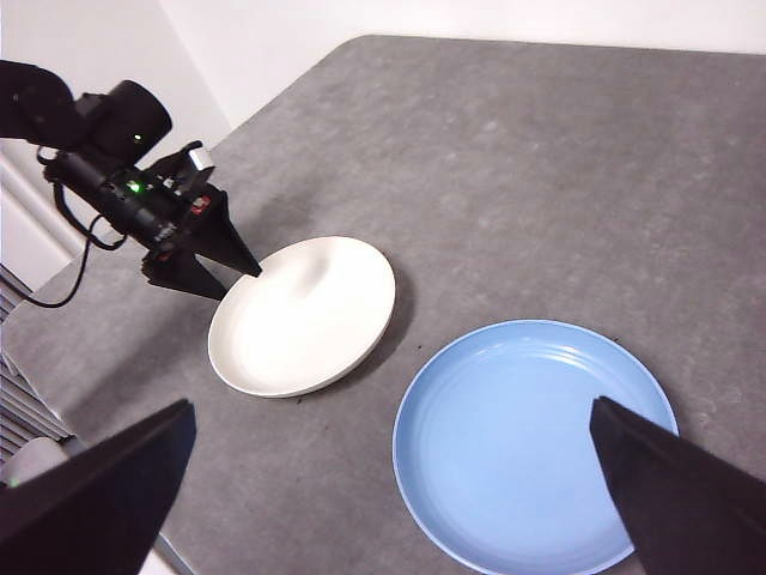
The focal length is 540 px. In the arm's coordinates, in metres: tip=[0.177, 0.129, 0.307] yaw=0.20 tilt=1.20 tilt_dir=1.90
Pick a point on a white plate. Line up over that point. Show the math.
White plate: pixel (293, 328)
Going straight down, the gripper lands: below the image
Error right in the image ≈ -0.195 m
Error up in the image ≈ 0.300 m
Image right, in the arm's axes = (cos(yaw), sin(yaw)) = (cos(0.20), sin(0.20)) = (0.980, 0.199)
Image up, in the arm's axes = (-sin(yaw), cos(yaw)) = (-0.199, 0.980)
Move = error right × image right + error up × image up = -0.195 × (0.980, 0.199) + 0.300 × (-0.199, 0.980) = (-0.251, 0.255) m
Target = tip + move = (0.177, 0.129) + (-0.251, 0.255) = (-0.074, 0.384) m
Distance to move = √((-0.251)² + 0.255²) = 0.358 m
Lined up before the move (within 0.02 m)? 0.358 ≥ 0.02, so no
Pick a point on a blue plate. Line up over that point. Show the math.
Blue plate: pixel (498, 470)
Going straight down, the gripper lands: below the image
Error right in the image ≈ -0.011 m
Error up in the image ≈ 0.126 m
Image right, in the arm's axes = (cos(yaw), sin(yaw)) = (cos(0.20), sin(0.20)) = (0.980, 0.199)
Image up, in the arm's axes = (-sin(yaw), cos(yaw)) = (-0.199, 0.980)
Move = error right × image right + error up × image up = -0.011 × (0.980, 0.199) + 0.126 × (-0.199, 0.980) = (-0.036, 0.121) m
Target = tip + move = (0.177, 0.129) + (-0.036, 0.121) = (0.141, 0.250) m
Distance to move = √((-0.036)² + 0.121²) = 0.126 m
Lined up before the move (within 0.02 m)? 0.126 ≥ 0.02, so no
